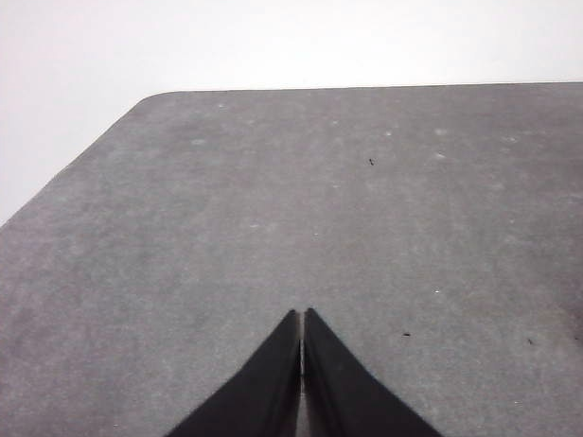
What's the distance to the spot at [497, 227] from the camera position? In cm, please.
Depth: 35.9cm.

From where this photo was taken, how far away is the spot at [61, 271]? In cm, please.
33.9cm from the camera.

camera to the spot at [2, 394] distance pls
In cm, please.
About 24.7cm.

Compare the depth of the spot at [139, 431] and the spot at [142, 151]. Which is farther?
The spot at [142, 151] is more distant.

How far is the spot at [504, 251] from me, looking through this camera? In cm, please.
That's 33.1cm.

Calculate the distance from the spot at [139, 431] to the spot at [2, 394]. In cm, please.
Roughly 8.9cm.

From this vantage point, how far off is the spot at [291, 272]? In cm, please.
It's roughly 32.2cm from the lens.

